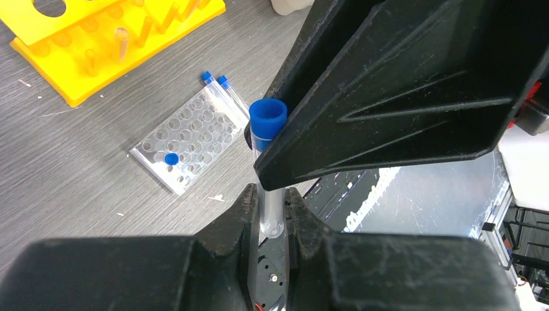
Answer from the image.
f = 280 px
| the small blue-capped tube at (268,124) depth (from camera) (millimetres) | 89 |
